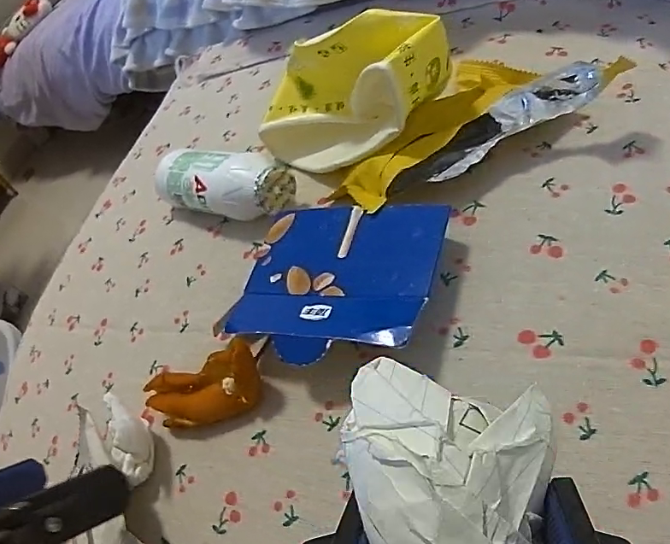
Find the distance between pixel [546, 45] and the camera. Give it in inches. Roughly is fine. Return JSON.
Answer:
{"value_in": 12}
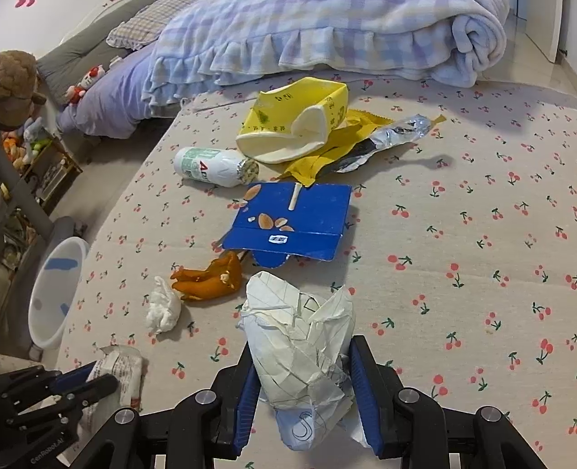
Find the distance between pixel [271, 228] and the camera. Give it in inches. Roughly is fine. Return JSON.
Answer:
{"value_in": 8}
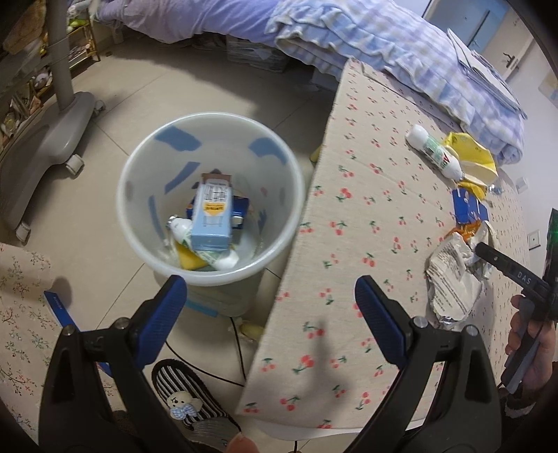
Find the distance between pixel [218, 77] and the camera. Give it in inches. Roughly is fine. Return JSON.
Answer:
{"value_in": 28}
